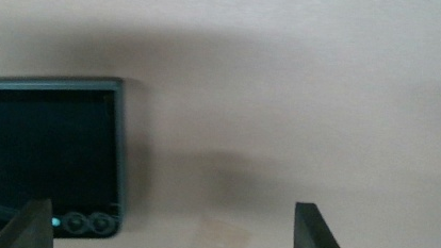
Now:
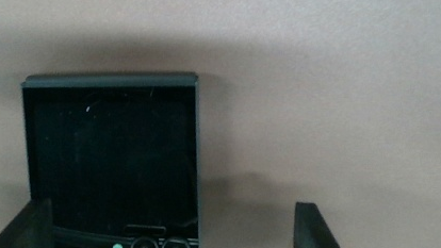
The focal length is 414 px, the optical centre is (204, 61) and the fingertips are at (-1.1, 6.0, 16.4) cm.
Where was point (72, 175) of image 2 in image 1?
[16, 161]
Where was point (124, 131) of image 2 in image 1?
[54, 125]
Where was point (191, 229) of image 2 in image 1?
[112, 206]
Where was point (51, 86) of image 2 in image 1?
out of view
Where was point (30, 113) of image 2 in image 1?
out of view
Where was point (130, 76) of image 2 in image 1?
[62, 80]
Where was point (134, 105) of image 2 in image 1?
[66, 105]
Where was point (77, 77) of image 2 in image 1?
[21, 80]
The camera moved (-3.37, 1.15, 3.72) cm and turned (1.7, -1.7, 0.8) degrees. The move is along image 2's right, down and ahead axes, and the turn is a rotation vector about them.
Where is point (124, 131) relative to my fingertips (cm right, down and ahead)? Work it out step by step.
In image 1: (54, 125)
Lens distortion: small
Without the rotation = (54, 125) rotated by (-1.7, 1.7, -0.8) degrees = (68, 139)
Shift in x = 68 - 124 = -56 px
Pixels from centre = 68 - 204 = -136 px
Depth = (focal length × move right - pixels from centre × move ahead) / shift = (414 × (-3.37) - (-136) × 3.72) / (-56) = (-1395.18 - (-505.92)) / (-56) = -889.26 / (-56) = 15.9 cm
Right of the camera = (x - centre x) × depth / focal length = (124 - 204) × 15.9 / 414 = -3.1 cm
Down from the camera = (y - centre y) × depth / focal length = (131 - 61) × 15.9 / 414 = 2.7 cm
Offset = (right, down, depth) - fingertips = (-3.1, 2.7, 15.9) - (-1.1, 6.0, 16.4) = (-2.0, -3.3, -0.5) cm
Would the fingertips close on that exact spot? no
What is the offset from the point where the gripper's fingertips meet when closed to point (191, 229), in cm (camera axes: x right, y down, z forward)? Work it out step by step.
In image 1: (112, 206)
Lens distortion: small
Without the rotation = (112, 206) rotated by (-1.7, 1.7, -0.8) degrees = (126, 220)
Shift in x = 126 - 191 = -65 px
Pixels from centre = 126 - 204 = -78 px
Depth = (focal length × move right - pixels from centre × move ahead) / shift = (414 × (-3.37) - (-78) × 3.72) / (-65) = (-1395.18 - (-290.16)) / (-65) = -1105.02 / (-65) = 17.0 cm
Right of the camera = (x - centre x) × depth / focal length = (191 - 204) × 17.0 / 414 = -0.5 cm
Down from the camera = (y - centre y) × depth / focal length = (229 - 61) × 17.0 / 414 = 6.9 cm
Offset = (right, down, depth) - fingertips = (-0.5, 6.9, 17.0) - (-1.1, 6.0, 16.4) = (0.6, 0.9, 0.6) cm
Would the fingertips close on that exact spot? maybe
